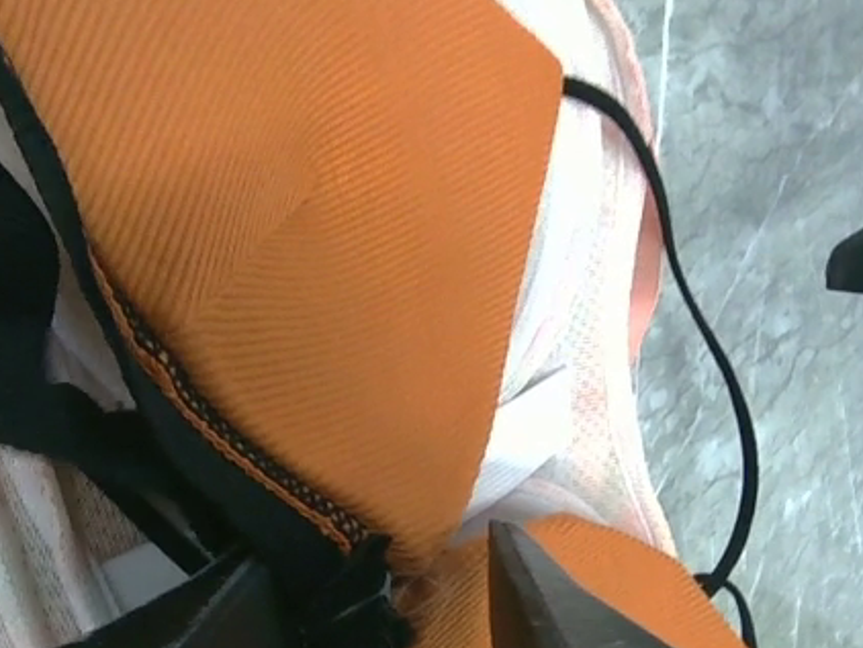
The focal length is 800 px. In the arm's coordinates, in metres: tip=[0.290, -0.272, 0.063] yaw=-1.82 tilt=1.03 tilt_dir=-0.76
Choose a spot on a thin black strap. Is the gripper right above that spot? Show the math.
Thin black strap: pixel (581, 90)
Going straight down, the gripper lands at: (394, 533)
Offset right in the image ~ 0.067 m
Offset up in the image ~ 0.103 m
Image right, in the arm's axes = (cos(yaw), sin(yaw)) = (cos(-1.82), sin(-1.82)) = (-0.247, -0.969)
Image up, in the arm's axes = (-sin(yaw), cos(yaw)) = (0.969, -0.247)
Move = offset right * image right + offset up * image up = 0.067 * (-0.247, -0.969) + 0.103 * (0.969, -0.247) = (0.083, -0.090) m
Goal = tip + move = (0.290, -0.272) + (0.083, -0.090) = (0.373, -0.362) m
Distance to move = sqrt(0.083**2 + (-0.090)**2) = 0.122 m
Lined up (within 0.02 m)? 0.122 >= 0.02, so no
